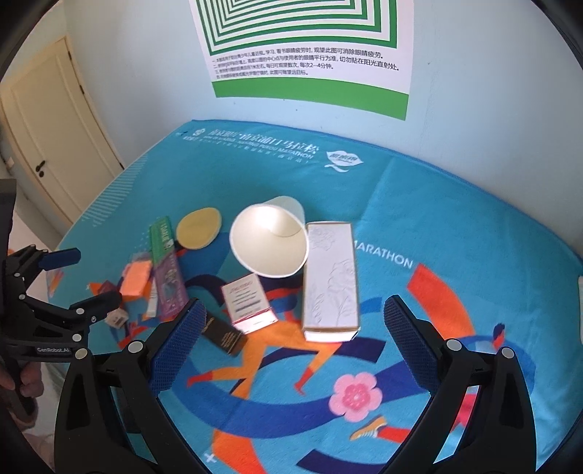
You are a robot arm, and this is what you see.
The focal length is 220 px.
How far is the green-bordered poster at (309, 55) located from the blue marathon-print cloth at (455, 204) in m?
I'd say 0.36 metres.
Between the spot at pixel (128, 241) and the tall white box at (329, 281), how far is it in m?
That's roughly 0.36 metres.
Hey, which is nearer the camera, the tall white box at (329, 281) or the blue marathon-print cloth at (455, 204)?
The tall white box.
